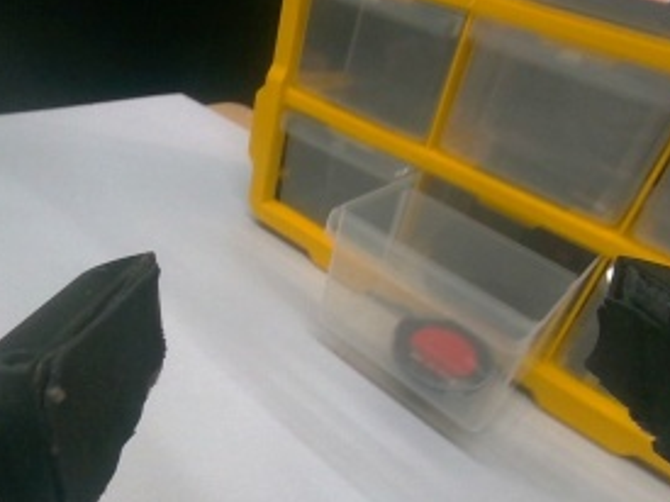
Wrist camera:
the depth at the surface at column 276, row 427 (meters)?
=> 0.283 meters.
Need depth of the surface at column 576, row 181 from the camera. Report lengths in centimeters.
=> 29.5 centimeters.
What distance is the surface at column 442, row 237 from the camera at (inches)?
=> 13.3 inches.
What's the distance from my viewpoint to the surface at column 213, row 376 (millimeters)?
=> 303 millimeters.
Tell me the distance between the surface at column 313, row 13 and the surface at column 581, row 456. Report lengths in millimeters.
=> 329 millimeters.
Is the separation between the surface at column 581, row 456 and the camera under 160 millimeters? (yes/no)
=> No.
